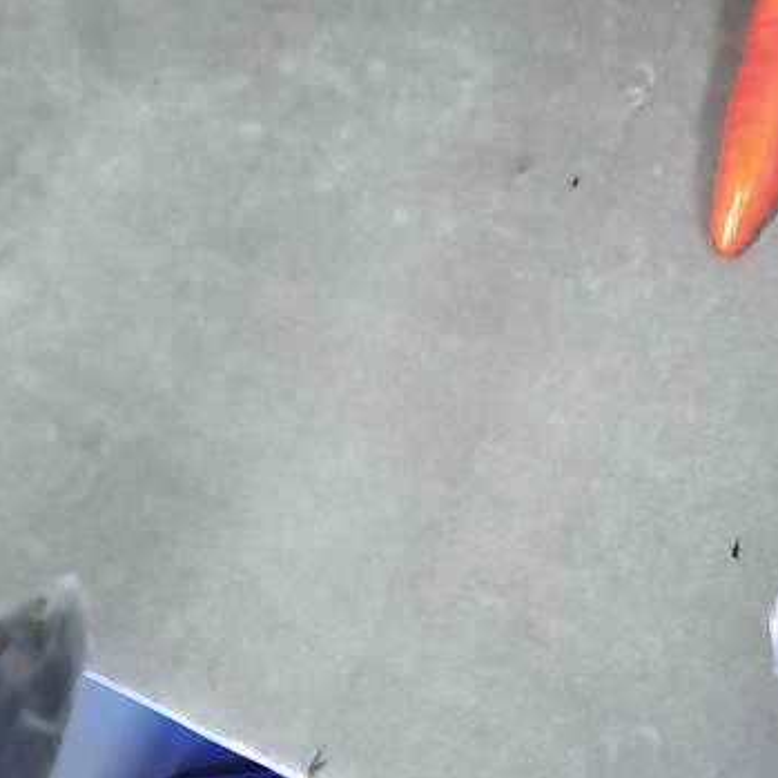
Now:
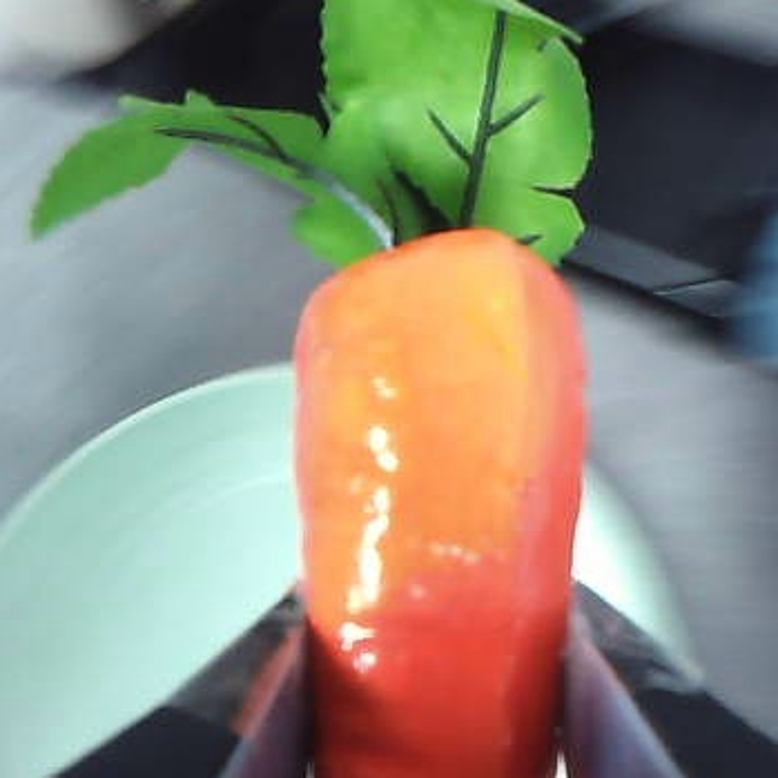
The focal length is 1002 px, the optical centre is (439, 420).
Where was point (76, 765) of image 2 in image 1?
on the gripper
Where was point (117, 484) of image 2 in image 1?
[121, 120]
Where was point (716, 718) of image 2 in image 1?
on the gripper
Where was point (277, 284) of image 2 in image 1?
out of view
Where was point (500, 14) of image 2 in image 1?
out of view
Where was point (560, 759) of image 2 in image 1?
on the gripper
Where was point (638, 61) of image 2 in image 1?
out of view
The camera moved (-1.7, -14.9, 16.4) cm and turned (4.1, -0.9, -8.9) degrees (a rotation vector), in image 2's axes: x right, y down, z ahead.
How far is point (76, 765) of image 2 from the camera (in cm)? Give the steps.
Match in image 1: it moves with the camera, so can't triangulate
Depth ~ 8.7 cm
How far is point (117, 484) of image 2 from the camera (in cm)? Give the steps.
Match in image 1: (121, 120)
Lens distortion: small
Without the rotation = (121, 120) rotated by (-4.1, 0.9, 8.9) degrees = (188, 155)
Shift in y = 155 - 484 = -329 px
Pixels from centre = 155 - 420 = -265 px
Depth = (focal length * move down - pixels from centre * move ahead) / shift = (1002 * (-14.9) - (-265) * 16.4) / (-329) = (-14929.8 - (-4346)) / (-329) = -10583.8 / (-329) = 32.2 cm
